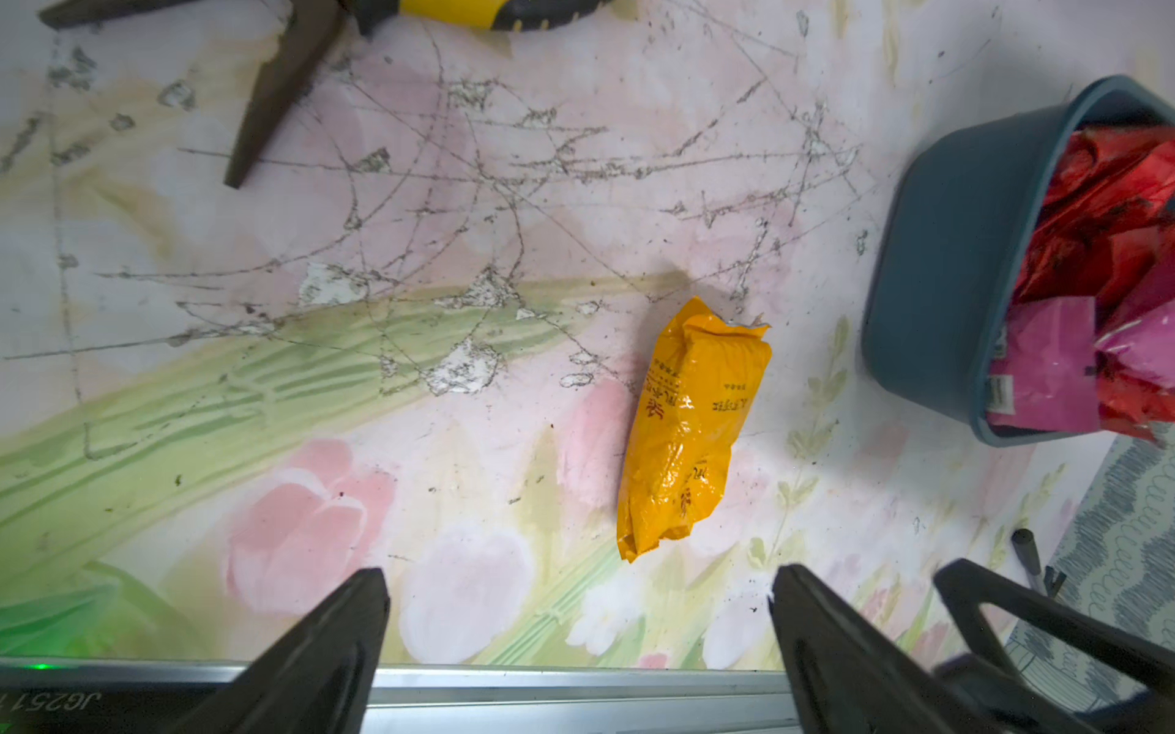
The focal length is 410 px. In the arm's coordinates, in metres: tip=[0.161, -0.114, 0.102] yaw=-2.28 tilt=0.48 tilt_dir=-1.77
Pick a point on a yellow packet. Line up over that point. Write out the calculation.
Yellow packet: pixel (704, 378)
Spot straight below the gripper: (492, 438)
Offset right in the picture ~ 0.078 m
Offset up in the picture ~ 0.024 m
Picture right, in the arm's axes = (cos(yaw), sin(yaw)) = (cos(-2.28), sin(-2.28)) = (-0.651, -0.759)
Picture up, in the arm's axes = (-sin(yaw), cos(yaw)) = (0.759, -0.651)
Move = offset right * picture right + offset up * picture up = 0.078 * (-0.651, -0.759) + 0.024 * (0.759, -0.651) = (-0.033, -0.075) m
Goal = tip + move = (0.161, -0.114) + (-0.033, -0.075) = (0.128, -0.189) m
Length of the move = sqrt((-0.033)**2 + (-0.075)**2) = 0.082 m
Lined up already (within 0.02 m)? 0.082 >= 0.02, so no
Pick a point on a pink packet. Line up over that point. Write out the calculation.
Pink packet: pixel (1042, 378)
Spot straight below the gripper: (492, 438)
Offset right in the picture ~ 0.221 m
Offset up in the picture ~ 0.019 m
Picture right, in the arm's axes = (cos(yaw), sin(yaw)) = (cos(-2.28), sin(-2.28)) = (-0.651, -0.759)
Picture up, in the arm's axes = (-sin(yaw), cos(yaw)) = (0.759, -0.651)
Move = offset right * picture right + offset up * picture up = 0.221 * (-0.651, -0.759) + 0.019 * (0.759, -0.651) = (-0.129, -0.180) m
Goal = tip + move = (0.161, -0.114) + (-0.129, -0.180) = (0.032, -0.294) m
Length of the move = sqrt((-0.129)**2 + (-0.180)**2) = 0.221 m
Lined up already (within 0.02 m)? 0.221 >= 0.02, so no
